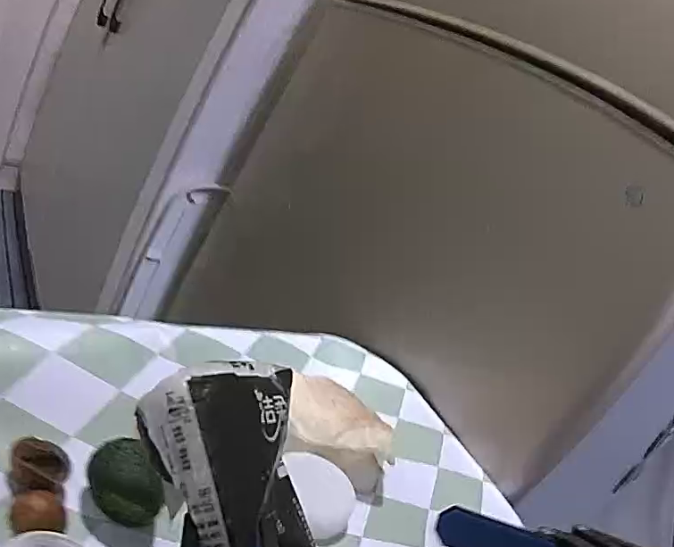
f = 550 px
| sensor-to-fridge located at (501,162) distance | 32.7 cm |
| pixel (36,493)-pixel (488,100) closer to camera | pixel (36,493) |
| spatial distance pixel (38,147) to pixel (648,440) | 123.2 cm |
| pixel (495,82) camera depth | 33.8 cm |
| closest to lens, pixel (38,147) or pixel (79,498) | pixel (79,498) |
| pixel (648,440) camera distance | 44.9 cm |
